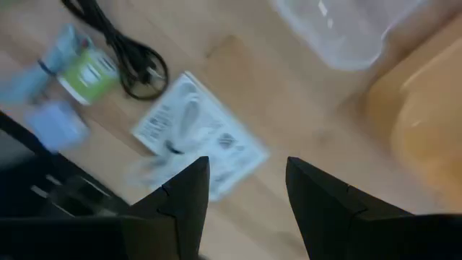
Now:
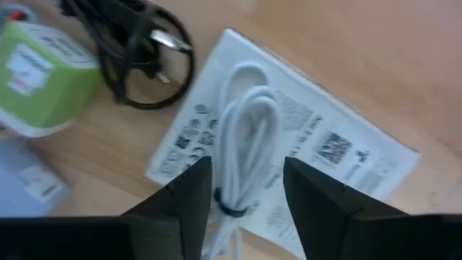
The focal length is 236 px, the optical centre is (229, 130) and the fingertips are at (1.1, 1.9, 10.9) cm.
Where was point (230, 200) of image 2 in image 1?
[177, 147]
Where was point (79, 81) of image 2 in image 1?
[110, 84]
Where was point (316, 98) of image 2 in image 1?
[222, 114]
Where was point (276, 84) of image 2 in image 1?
[203, 103]
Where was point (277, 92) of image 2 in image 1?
[202, 107]
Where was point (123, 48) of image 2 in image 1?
[133, 71]
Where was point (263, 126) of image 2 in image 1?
[191, 113]
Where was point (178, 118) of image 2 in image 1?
[153, 109]
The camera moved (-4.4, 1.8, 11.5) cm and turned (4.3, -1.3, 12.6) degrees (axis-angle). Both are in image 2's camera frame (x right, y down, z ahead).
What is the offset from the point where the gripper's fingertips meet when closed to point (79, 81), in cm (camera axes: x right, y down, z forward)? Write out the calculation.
In image 1: (110, 84)
Lens distortion: small
Without the rotation = (110, 84) rotated by (-4.3, 1.3, -12.6) degrees = (112, 128)
Shift in y = 128 - 81 = 47 px
Pixels from centre = 128 - 130 = -2 px
Depth = (focal length × move down - pixels from centre × move ahead) / shift = (236 × 1.8 - (-2) × 11.5) / 47 = (424.8 - (-23)) / 47 = 447.8 / 47 = 9.5 cm
Right of the camera = (x - centre x) × depth / focal length = (79 - 229) × 9.5 / 236 = -6.0 cm
Down from the camera = (y - centre y) × depth / focal length = (81 - 130) × 9.5 / 236 = -2.0 cm
Offset = (right, down, depth) - fingertips = (-6.0, -2.0, 9.5) - (1.1, 1.9, 10.9) = (-7.1, -3.9, -1.4) cm
Between the fingers? no
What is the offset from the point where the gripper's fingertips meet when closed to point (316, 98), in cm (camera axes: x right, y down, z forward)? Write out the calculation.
In image 1: (222, 114)
Lens distortion: small
Without the rotation = (222, 114) rotated by (-4.3, 1.3, -12.6) degrees = (226, 133)
Shift in x = 226 - 316 = -90 px
Pixels from centre = 226 - 229 = -3 px
Depth = (focal length × move right - pixels from centre × move ahead) / shift = (236 × (-4.4) - (-3) × 11.5) / (-90) = (-1038.4 - (-34.5)) / (-90) = -1003.9 / (-90) = 11.2 cm
Right of the camera = (x - centre x) × depth / focal length = (316 - 229) × 11.2 / 236 = 4.1 cm
Down from the camera = (y - centre y) × depth / focal length = (98 - 130) × 11.2 / 236 = -1.5 cm
Offset = (right, down, depth) - fingertips = (4.1, -1.5, 11.2) - (1.1, 1.9, 10.9) = (3.0, -3.4, 0.3) cm
Between the fingers? no
